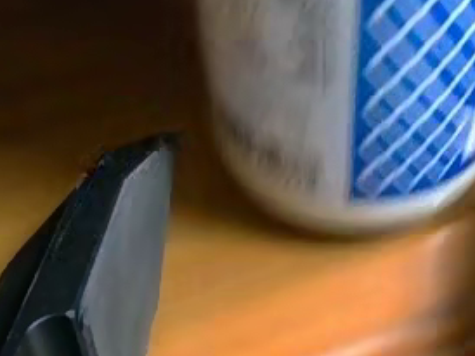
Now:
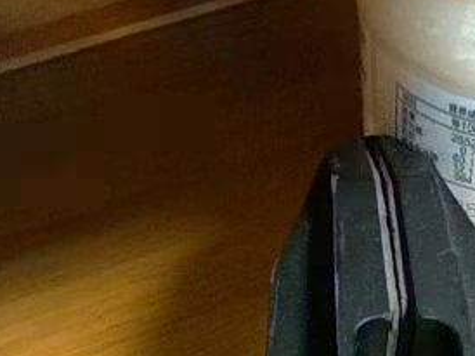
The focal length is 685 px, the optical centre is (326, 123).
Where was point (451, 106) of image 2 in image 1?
moved
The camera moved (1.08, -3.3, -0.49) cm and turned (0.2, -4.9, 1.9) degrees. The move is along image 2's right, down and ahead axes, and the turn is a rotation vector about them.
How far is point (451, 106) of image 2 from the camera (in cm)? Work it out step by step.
Match in image 1: it moved, so can't triangulate
Depth ≈ 10.5 cm
